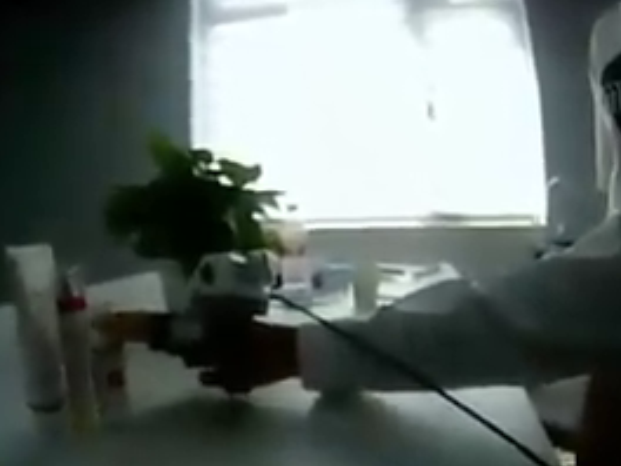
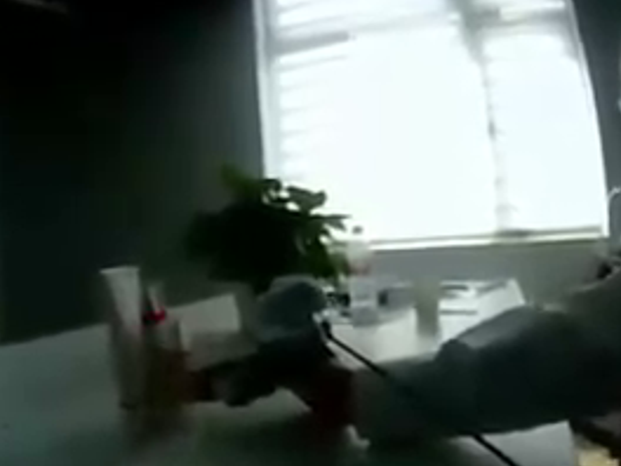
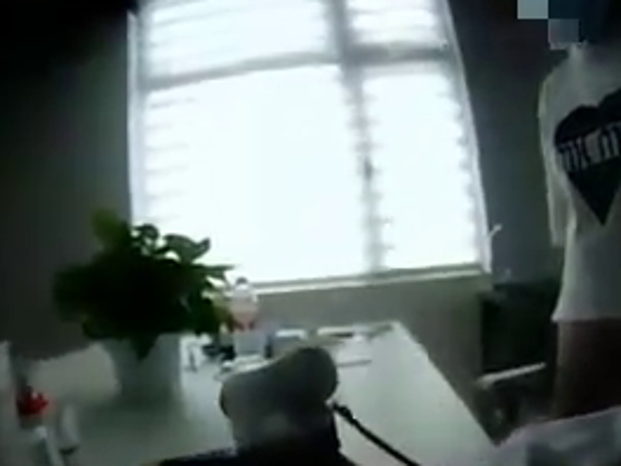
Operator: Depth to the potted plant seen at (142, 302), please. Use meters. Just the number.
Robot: 0.892
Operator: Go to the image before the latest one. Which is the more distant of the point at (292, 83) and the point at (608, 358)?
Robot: point at (292, 83)
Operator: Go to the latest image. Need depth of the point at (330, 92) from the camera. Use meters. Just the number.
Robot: 2.415
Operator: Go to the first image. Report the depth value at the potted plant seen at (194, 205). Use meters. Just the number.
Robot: 0.950
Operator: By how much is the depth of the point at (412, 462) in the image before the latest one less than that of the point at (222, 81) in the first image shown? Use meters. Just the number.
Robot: 2.075
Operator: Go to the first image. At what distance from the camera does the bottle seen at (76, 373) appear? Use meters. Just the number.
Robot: 0.436
